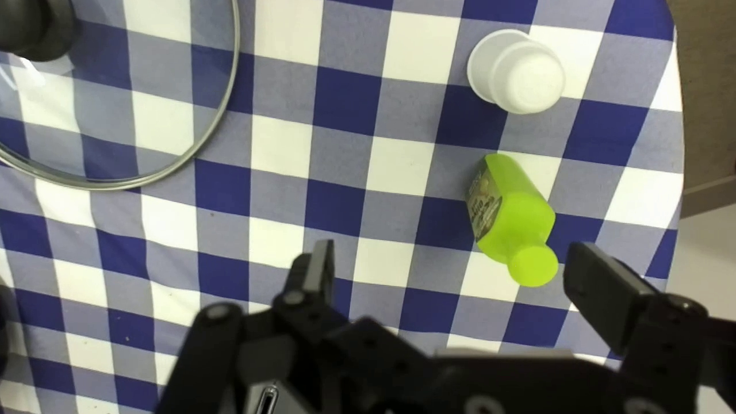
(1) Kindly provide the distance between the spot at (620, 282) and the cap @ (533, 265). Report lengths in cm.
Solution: I get 7.0 cm.
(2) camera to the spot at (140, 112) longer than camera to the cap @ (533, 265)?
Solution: yes
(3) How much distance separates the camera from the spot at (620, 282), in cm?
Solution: The depth is 12.8 cm.
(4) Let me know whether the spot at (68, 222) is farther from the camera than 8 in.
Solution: yes
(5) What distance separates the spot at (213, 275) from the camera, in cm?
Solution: About 36.4 cm from the camera.
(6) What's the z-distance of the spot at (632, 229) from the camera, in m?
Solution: 0.313 m or so.
